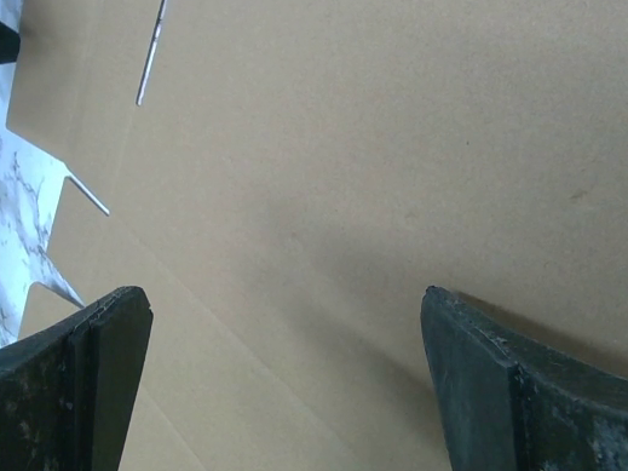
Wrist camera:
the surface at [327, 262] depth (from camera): 182 mm
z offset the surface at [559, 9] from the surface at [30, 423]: 48 mm
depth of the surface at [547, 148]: 135 mm
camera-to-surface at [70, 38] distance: 314 mm
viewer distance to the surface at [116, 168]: 277 mm
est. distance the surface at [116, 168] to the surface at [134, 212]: 30 mm
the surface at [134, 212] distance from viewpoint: 265 mm
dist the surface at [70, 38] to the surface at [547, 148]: 292 mm
